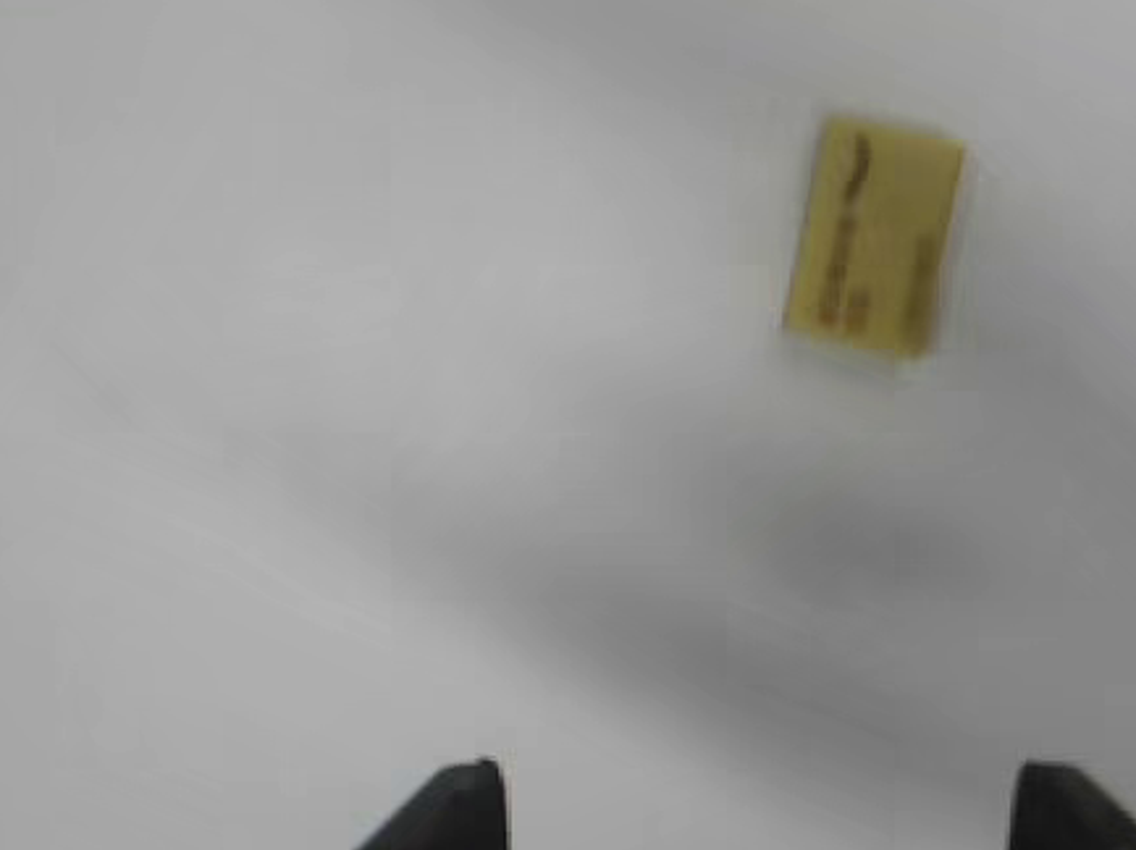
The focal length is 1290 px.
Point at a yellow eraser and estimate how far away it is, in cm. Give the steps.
Location: (888, 179)
Endpoints: (854, 345), (898, 126)
Span in the image = sqrt((898 - 854)^2 + (345 - 126)^2) = 223 px
Physical span: about 3.1 cm
Depth = focal length * physical span / span in the image = 1290 * 3.1 / 223 = 17.9 cm
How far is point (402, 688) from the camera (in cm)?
20.7
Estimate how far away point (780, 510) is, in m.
0.202
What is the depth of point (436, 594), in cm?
20.4
